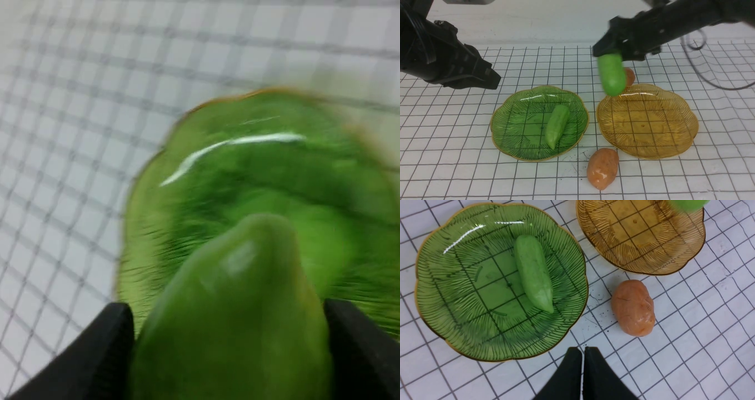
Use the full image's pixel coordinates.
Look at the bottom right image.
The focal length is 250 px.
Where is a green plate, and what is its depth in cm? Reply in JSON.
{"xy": [441, 283], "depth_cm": 38.1}
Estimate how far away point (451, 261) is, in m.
0.391
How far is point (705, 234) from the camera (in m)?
0.469
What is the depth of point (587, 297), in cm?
38.8
